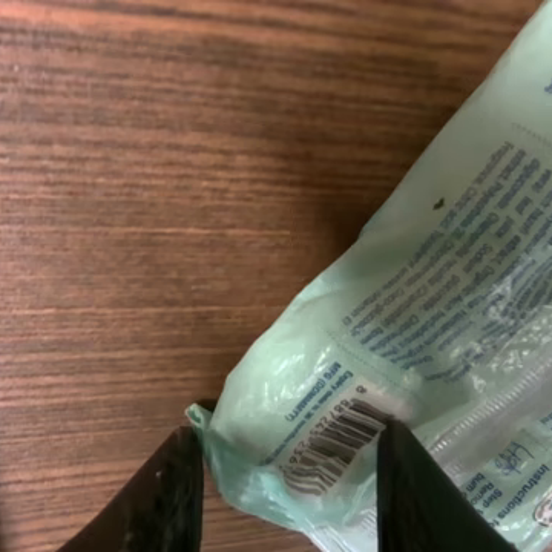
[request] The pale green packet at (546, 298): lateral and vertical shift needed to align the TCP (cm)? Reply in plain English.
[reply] To line the gripper up with the pale green packet, it should move 4.6 cm to the right and 3.1 cm up.
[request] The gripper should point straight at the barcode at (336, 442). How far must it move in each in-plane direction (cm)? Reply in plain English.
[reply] To aim the arm at the barcode at (336, 442), jog it 0.9 cm to the right and 0.7 cm up.
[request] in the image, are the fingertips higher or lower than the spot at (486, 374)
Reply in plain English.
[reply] In the image, the fingertips appear lower than the spot at (486, 374).
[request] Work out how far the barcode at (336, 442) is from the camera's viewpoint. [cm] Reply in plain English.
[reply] The z-distance from the camera to the barcode at (336, 442) is 8.8 cm.
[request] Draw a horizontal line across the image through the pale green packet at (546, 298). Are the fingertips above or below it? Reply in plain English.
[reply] In the image, the fingertips are below the pale green packet at (546, 298).
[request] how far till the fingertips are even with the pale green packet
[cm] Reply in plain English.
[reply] The forward distance from the fingertips along the gripper's pointing direction to the pale green packet is 0.6 cm.
